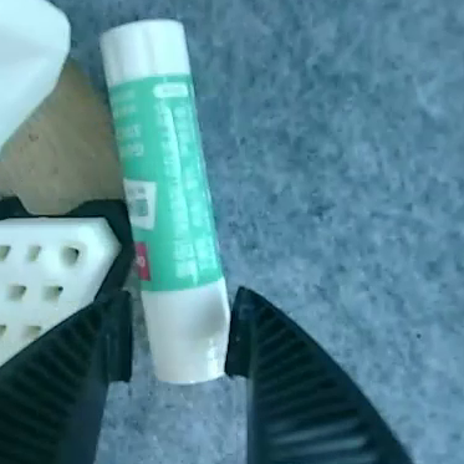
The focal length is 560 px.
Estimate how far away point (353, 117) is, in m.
0.131
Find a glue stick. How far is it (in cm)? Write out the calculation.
Location: (146, 52)
Edges: (139, 21), (197, 381)
Apparent span = √((197 − 139)² + (381 − 21)²) = 365 px
Actual span ≈ 8.3 cm
Depth = focal length × actual span ÷ apparent span = 560 × 8.3 ÷ 365 = 12.7 cm
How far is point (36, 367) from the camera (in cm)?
9.9
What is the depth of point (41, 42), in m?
0.110
